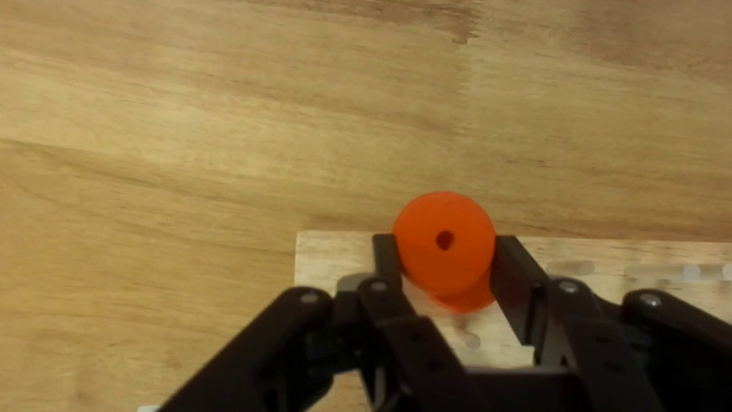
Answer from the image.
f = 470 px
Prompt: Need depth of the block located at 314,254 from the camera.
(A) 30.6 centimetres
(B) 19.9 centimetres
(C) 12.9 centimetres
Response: B

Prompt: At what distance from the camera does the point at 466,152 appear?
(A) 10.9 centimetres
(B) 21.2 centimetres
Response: B

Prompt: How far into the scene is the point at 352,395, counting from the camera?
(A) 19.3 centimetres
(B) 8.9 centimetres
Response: A

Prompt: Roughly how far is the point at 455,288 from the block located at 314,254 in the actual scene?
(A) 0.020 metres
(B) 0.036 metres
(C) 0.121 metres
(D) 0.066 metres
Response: D

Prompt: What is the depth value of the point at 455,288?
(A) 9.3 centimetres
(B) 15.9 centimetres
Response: B

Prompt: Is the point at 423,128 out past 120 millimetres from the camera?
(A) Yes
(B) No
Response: A

